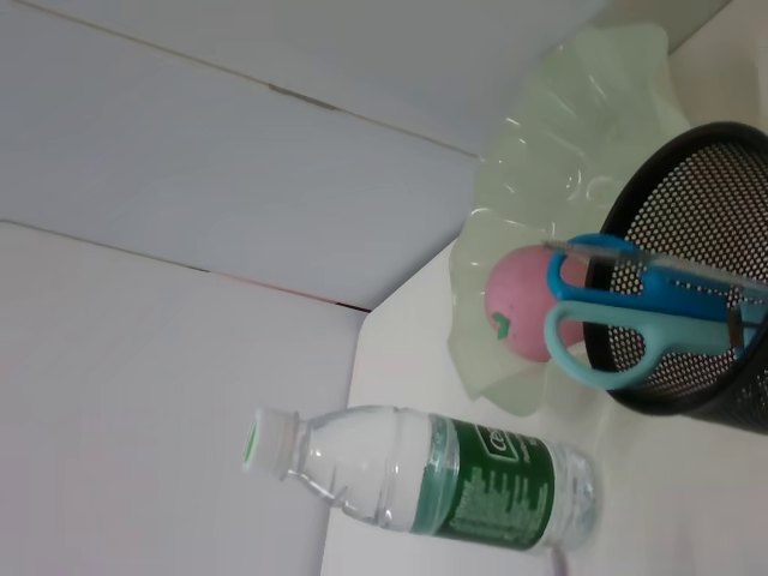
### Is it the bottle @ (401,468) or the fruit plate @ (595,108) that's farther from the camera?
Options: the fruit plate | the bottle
the fruit plate

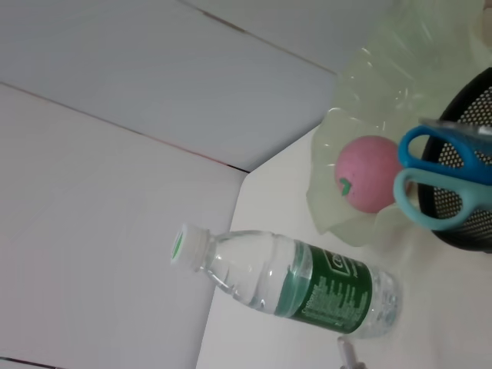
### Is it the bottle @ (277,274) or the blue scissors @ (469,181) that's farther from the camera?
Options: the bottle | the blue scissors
the bottle

